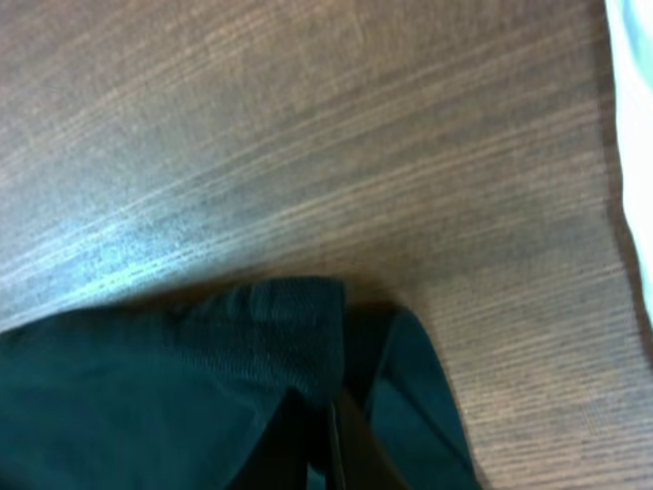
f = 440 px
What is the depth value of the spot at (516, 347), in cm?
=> 14.7
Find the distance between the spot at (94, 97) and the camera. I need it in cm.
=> 17.8
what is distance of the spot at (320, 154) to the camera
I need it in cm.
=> 15.7
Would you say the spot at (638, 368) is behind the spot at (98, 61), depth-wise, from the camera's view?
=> No.
